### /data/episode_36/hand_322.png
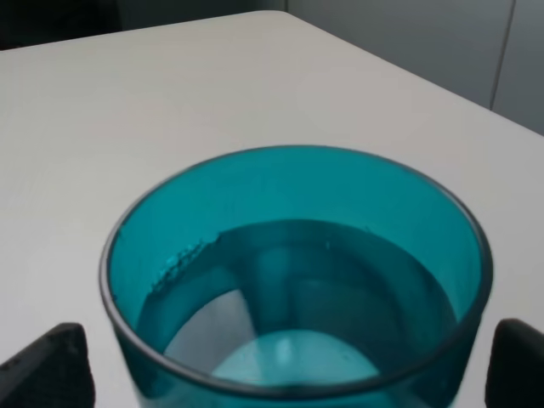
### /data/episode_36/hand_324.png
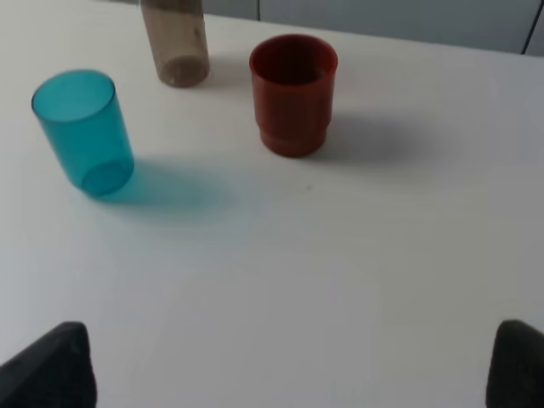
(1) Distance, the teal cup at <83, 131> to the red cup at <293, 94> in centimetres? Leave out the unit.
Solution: 18.1
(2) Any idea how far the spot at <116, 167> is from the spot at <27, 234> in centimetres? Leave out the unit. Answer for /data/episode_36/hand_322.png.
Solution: 7.0
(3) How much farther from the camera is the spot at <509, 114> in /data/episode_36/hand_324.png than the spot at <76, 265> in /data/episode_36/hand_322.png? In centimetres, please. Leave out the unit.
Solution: 30.8
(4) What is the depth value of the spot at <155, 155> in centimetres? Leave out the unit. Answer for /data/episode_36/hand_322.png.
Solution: 32.7
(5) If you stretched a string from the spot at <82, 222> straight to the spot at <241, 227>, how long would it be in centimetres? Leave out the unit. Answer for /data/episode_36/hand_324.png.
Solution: 14.6
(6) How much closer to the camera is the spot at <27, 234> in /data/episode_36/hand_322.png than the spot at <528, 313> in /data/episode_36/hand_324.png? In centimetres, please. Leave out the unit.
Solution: 13.7
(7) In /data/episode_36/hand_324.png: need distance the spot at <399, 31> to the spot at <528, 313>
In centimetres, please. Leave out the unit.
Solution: 48.9
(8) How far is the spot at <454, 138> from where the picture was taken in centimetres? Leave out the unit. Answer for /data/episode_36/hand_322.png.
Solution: 32.7
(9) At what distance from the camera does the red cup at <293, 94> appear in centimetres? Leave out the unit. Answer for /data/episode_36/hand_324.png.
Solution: 45.3
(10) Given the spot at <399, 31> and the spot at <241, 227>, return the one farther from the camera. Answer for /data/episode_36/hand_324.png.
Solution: spot at <399, 31>
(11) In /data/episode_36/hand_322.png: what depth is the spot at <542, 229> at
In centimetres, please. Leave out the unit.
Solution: 25.2
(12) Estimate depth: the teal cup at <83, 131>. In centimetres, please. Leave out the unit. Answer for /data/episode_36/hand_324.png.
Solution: 43.0
